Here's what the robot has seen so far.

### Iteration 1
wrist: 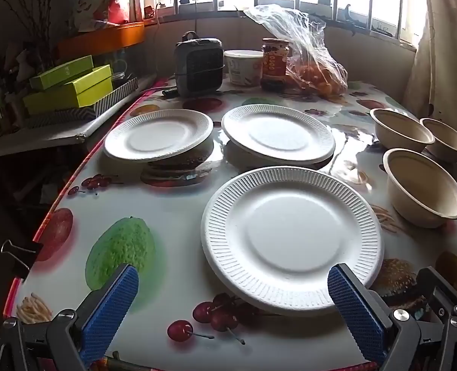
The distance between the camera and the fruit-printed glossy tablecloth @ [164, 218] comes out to 23.2cm.
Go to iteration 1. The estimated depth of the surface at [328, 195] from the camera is 24.3cm.
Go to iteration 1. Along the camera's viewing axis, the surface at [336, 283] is 9.6cm out.

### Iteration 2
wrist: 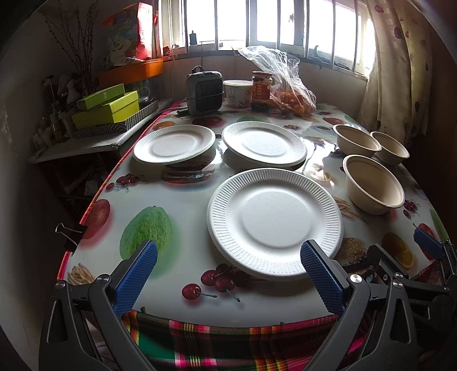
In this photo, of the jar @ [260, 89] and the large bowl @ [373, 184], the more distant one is the jar.
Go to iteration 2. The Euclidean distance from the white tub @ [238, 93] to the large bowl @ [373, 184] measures 47.9cm.
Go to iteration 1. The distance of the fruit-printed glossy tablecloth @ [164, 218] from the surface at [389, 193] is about 26.5cm.
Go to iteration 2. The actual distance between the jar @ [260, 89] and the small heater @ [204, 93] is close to 17.7cm.
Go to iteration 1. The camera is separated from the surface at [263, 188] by 25.5cm.
